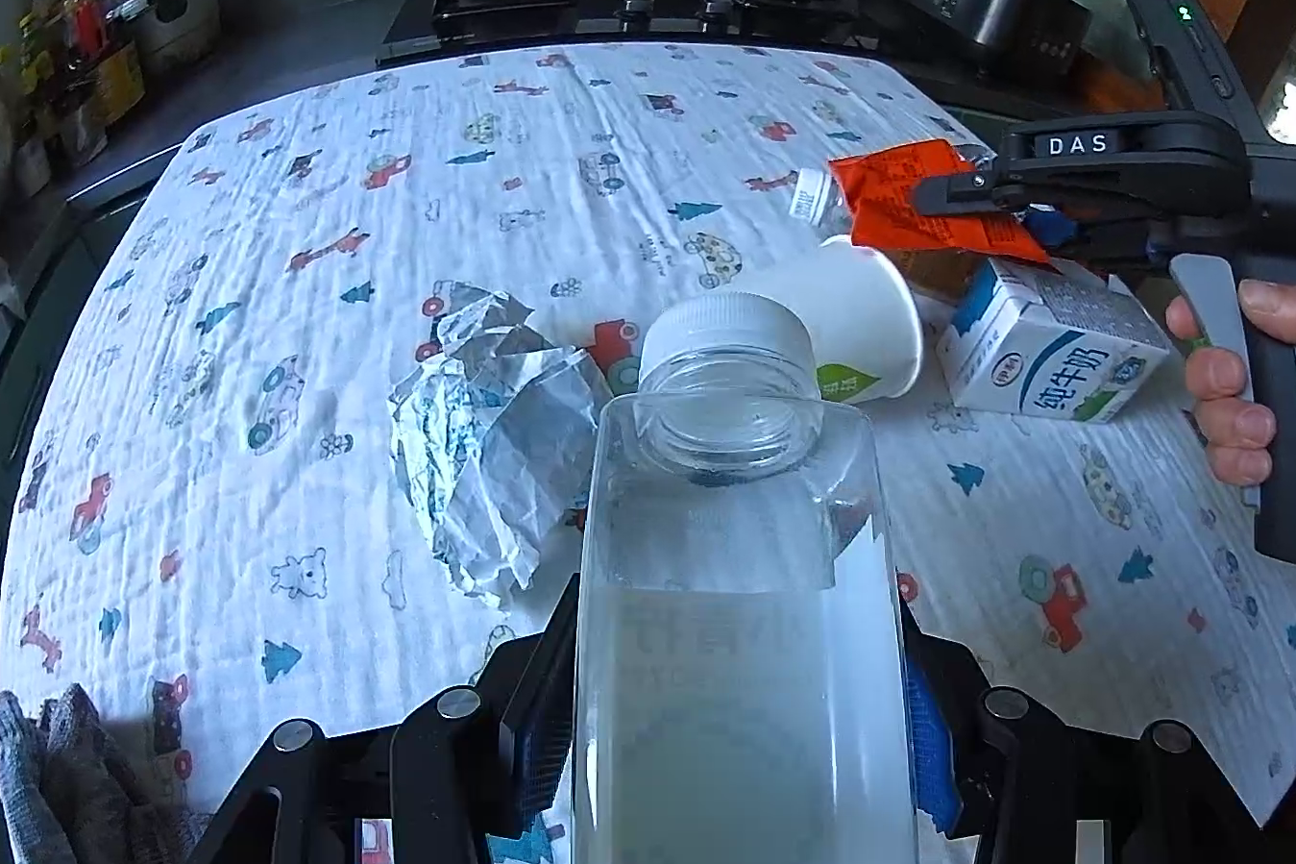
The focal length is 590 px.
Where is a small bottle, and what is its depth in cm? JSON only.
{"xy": [742, 755], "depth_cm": 7.9}
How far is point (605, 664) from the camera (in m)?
0.08
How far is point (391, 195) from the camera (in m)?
0.30
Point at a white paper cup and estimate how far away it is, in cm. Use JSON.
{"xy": [854, 304], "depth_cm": 21.1}
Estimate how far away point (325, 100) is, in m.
0.38
